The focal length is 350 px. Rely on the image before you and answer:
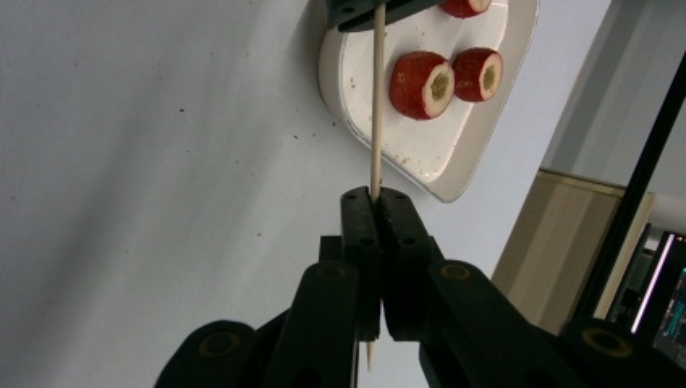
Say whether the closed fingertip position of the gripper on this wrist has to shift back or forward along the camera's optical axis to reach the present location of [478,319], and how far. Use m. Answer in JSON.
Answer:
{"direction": "back", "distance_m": 0.056}

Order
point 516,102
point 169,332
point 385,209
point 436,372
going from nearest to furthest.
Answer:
1. point 436,372
2. point 385,209
3. point 169,332
4. point 516,102

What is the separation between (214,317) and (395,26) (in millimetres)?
143

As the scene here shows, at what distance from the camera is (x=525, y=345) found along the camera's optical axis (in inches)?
2.02

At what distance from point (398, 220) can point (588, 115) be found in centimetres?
159.3

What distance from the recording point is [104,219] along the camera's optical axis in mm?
96

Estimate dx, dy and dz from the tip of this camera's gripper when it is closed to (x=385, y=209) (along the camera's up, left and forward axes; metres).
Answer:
(0.002, -0.003, -0.020)

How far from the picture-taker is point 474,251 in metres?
0.34

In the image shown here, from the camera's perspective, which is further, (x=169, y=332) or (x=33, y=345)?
(x=169, y=332)

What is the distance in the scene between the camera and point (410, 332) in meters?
0.08

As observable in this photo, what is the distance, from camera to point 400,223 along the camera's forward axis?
8.5cm

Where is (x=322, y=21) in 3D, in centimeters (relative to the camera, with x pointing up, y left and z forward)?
(6.4, 0.7, 13.0)

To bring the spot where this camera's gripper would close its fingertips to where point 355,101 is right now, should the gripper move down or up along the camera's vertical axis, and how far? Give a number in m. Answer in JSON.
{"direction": "up", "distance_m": 0.046}

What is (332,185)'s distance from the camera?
16.2 centimetres

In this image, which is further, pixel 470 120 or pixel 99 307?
pixel 470 120

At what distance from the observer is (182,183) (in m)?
0.11

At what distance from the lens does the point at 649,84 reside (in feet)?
4.13

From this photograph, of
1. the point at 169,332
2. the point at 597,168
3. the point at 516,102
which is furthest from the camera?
the point at 597,168

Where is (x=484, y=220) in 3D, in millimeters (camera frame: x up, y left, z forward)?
(-26, -135, 334)

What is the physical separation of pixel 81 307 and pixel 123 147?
0.05 m

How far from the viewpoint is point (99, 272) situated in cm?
10.0

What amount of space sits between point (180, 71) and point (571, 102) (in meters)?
1.63

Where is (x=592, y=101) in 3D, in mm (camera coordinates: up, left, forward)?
(356, -964, 1342)

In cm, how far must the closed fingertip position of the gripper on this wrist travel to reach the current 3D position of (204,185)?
5.5

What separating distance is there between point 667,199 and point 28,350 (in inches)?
62.28

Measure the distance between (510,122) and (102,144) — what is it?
30.5 cm

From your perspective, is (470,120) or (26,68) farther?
(470,120)
